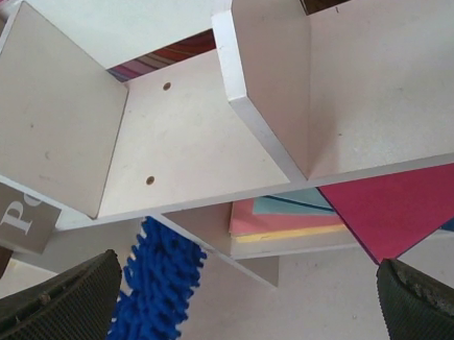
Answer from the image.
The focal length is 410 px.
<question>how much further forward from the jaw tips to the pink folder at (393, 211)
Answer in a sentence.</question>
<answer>Projected onto the approach axis, the distance from the fingertips to the pink folder at (393, 211) comes to 146 millimetres.</answer>
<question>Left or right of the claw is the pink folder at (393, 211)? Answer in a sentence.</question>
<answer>With respect to the fingers, the pink folder at (393, 211) is located on the right.</answer>
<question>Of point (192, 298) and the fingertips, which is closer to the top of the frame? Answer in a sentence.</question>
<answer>The fingertips are nearer the top of the frame than point (192, 298).</answer>
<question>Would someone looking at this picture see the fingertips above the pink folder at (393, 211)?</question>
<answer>No.</answer>
